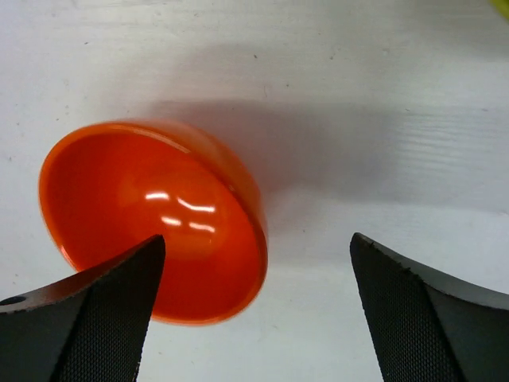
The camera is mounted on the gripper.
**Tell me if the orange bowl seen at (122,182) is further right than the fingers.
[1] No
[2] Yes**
1

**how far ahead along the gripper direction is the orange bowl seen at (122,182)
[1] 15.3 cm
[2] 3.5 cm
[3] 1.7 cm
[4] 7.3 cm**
2

